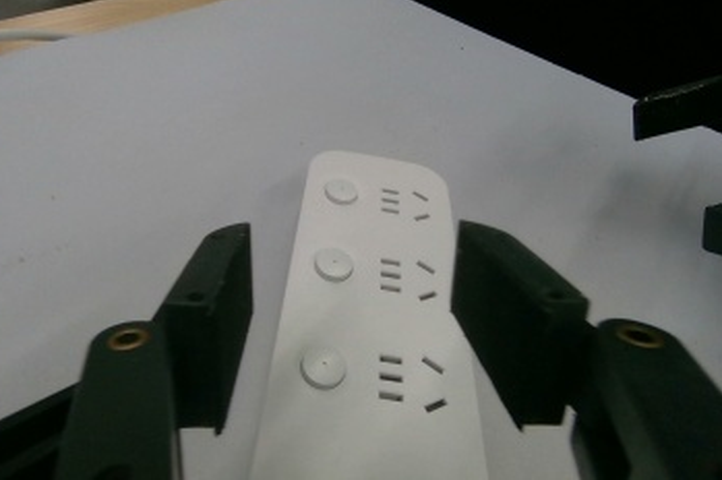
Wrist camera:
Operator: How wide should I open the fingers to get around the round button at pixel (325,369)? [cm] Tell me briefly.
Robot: Just about 1.4 centimeters.
